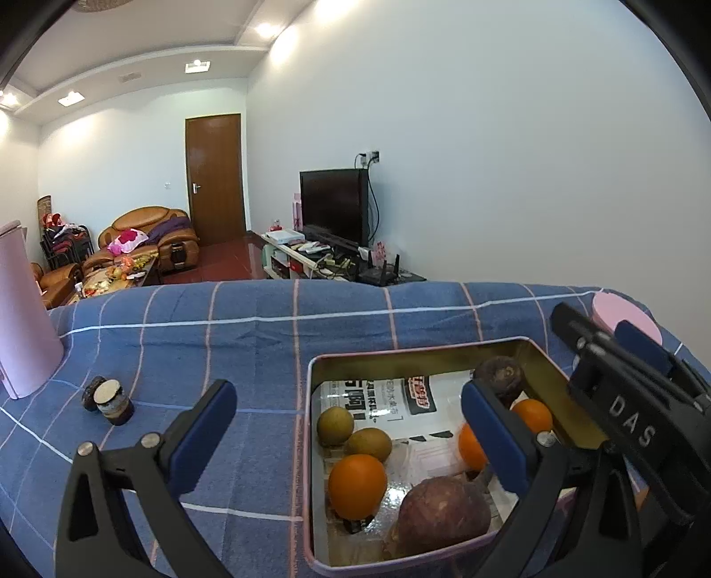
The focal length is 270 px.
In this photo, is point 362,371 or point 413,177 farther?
point 413,177

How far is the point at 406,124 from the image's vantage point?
1165 millimetres

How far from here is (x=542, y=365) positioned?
0.190m

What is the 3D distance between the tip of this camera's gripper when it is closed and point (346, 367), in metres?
0.081

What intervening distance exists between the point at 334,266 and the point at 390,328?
1.210m

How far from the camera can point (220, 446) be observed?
0.168m

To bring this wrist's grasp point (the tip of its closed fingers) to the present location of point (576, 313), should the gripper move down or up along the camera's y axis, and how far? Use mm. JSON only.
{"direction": "up", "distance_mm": 30}

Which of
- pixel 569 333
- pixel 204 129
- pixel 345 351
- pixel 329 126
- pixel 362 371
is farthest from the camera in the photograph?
pixel 204 129

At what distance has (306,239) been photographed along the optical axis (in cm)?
197.9

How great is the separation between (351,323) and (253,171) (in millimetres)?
3857

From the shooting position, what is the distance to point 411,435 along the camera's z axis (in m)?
0.183

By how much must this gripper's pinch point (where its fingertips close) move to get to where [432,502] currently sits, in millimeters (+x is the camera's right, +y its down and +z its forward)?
(39, 55, -35)

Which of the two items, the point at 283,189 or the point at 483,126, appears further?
the point at 283,189

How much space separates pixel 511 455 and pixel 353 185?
1527mm

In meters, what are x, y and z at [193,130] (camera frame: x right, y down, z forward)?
(-2.302, -2.575, 2.957)

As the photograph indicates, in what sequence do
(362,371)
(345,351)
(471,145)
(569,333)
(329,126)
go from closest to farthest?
(569,333) → (362,371) → (345,351) → (471,145) → (329,126)

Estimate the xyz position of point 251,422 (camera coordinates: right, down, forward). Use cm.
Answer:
(-7.7, 9.4, 19.3)

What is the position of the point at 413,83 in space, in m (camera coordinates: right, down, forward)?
(0.339, -1.129, 1.023)

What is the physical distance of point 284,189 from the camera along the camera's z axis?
257.9 cm

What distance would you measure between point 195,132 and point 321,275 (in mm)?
3558

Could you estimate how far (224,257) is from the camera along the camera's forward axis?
3191 mm

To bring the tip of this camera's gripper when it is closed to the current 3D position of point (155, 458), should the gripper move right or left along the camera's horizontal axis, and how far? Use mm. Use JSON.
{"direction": "left", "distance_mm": 53}

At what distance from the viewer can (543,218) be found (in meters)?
0.772

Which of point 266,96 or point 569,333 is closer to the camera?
point 569,333

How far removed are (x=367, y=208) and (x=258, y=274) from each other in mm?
1613

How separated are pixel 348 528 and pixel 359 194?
147.6 cm

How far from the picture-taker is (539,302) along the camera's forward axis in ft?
0.852
